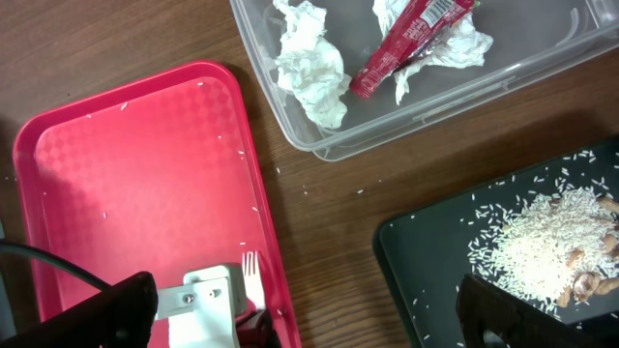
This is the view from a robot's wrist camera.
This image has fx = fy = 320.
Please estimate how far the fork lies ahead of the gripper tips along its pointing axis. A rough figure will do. 193 millimeters.
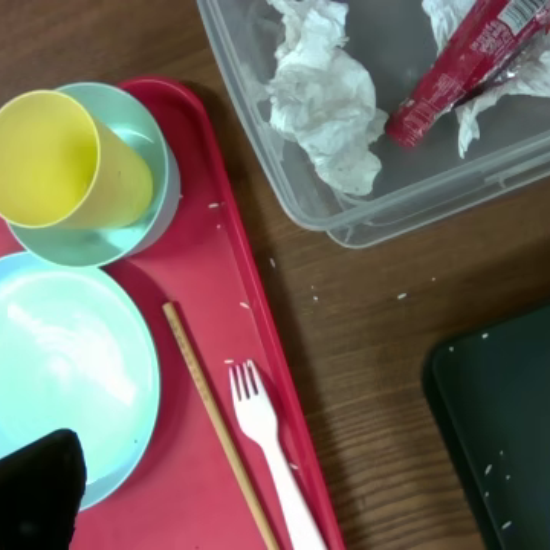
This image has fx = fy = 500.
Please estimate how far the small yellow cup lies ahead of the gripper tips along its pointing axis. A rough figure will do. 237 millimeters.
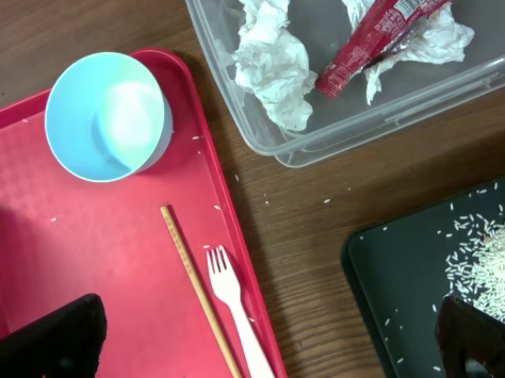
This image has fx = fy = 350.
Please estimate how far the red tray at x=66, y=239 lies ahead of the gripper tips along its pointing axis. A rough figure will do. 234 millimeters.
